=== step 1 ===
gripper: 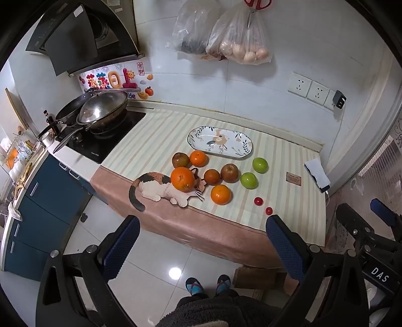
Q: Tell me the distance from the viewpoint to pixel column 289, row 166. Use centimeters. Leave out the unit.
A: 59.2
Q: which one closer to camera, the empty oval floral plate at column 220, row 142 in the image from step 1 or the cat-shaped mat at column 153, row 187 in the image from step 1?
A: cat-shaped mat
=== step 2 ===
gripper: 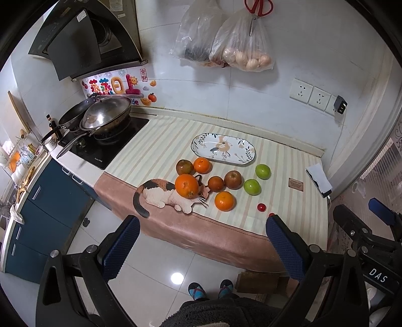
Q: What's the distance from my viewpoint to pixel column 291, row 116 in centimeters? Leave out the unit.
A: 58.5
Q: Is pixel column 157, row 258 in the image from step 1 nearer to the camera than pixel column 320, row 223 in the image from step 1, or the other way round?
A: pixel column 320, row 223 in the image from step 1
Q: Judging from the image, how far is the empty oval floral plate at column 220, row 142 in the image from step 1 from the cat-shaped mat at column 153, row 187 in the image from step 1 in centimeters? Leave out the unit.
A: 33.6
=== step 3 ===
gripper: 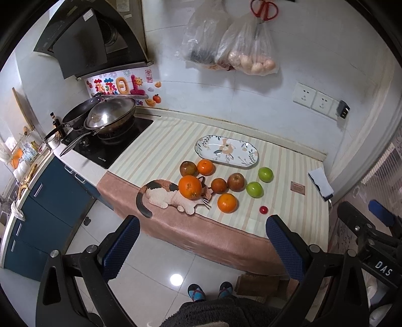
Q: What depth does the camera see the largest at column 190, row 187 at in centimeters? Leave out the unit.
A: 49.2
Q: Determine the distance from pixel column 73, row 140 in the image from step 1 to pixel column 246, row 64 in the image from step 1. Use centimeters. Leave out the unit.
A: 104.3
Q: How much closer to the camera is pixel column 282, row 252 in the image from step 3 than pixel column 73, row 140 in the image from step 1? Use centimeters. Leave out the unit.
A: 63.8
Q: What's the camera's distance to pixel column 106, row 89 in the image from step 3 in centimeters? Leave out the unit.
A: 88.6
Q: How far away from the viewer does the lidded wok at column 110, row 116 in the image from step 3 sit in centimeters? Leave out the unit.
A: 63.2
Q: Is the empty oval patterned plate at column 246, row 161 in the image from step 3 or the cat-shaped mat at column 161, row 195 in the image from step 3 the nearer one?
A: cat-shaped mat
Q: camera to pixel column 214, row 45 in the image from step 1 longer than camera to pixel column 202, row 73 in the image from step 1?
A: No
